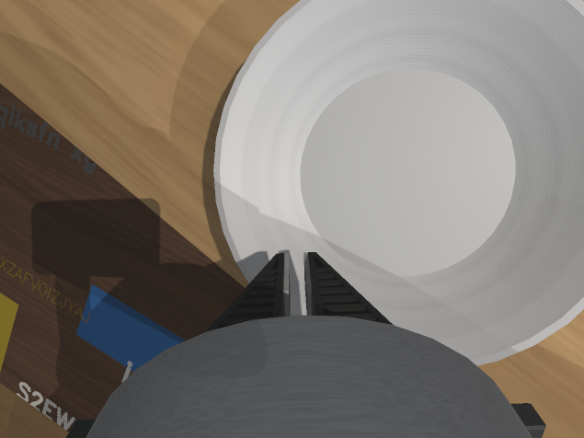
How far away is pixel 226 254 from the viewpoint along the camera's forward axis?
192 mm

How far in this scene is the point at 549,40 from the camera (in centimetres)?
12.9

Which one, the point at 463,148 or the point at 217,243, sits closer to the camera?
the point at 463,148

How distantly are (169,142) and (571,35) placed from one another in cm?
17.8

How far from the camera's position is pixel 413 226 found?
0.530 feet

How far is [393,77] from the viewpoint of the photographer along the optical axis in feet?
0.515

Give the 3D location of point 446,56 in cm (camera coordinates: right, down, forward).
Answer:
(6.3, -6.6, 14.8)

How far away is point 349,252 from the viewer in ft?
0.559

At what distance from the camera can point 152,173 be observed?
199 mm

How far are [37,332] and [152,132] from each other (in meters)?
0.156

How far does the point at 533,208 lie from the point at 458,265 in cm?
3.7

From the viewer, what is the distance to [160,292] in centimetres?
20.7

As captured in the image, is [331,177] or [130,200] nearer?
[331,177]

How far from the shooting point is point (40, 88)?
0.213 meters

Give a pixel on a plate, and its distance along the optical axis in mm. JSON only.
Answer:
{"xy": [418, 161], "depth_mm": 158}

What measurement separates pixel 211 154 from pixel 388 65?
0.311 feet

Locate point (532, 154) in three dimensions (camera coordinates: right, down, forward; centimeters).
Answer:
(9.5, -2.6, 14.4)
